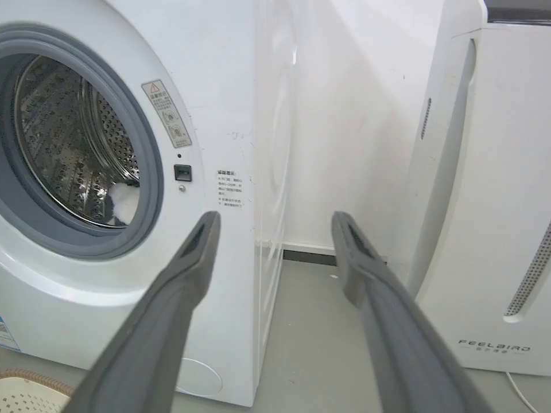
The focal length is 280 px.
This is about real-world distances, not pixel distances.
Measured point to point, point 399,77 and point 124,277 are 767 millimetres apart.
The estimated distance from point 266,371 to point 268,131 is 530 millimetres.
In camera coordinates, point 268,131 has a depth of 408 millimetres.
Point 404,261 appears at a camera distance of 625 millimetres.
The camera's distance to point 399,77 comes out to 720 millimetres.
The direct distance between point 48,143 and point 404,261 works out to 782 millimetres.
